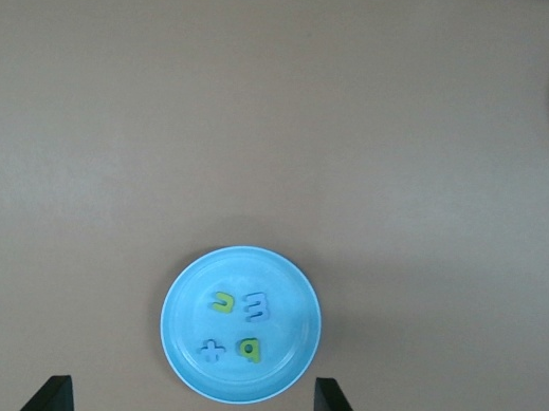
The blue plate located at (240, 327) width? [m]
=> 0.199 meters.
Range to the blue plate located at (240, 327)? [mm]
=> 529 millimeters.
